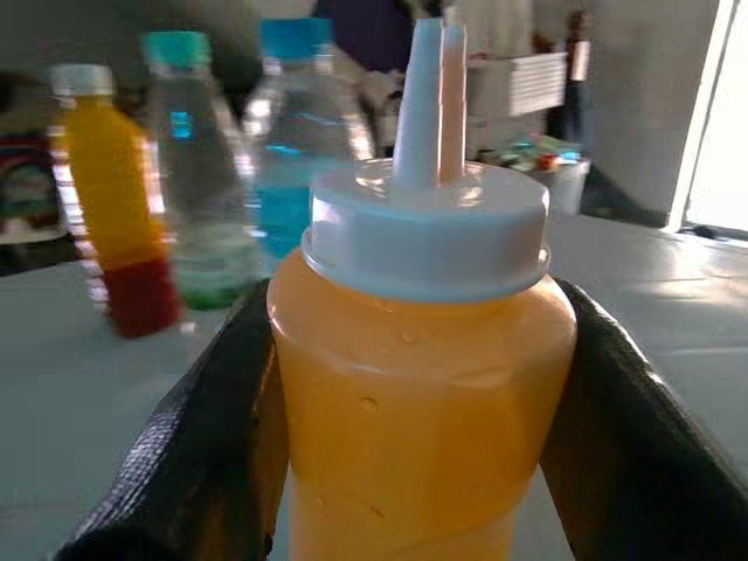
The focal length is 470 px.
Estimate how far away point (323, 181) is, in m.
0.065
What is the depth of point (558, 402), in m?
0.070
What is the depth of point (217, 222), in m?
0.290
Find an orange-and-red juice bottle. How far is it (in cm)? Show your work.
Location: (99, 145)
Endpoints: (81, 64), (136, 336)
Size in the image = sqrt((136 - 81)^2 + (336 - 64)^2) = 278 px
Physical size: about 19.7 cm
Depth = focal length * physical size / size in the image = 470 * 19.7 / 278 = 33.3 cm
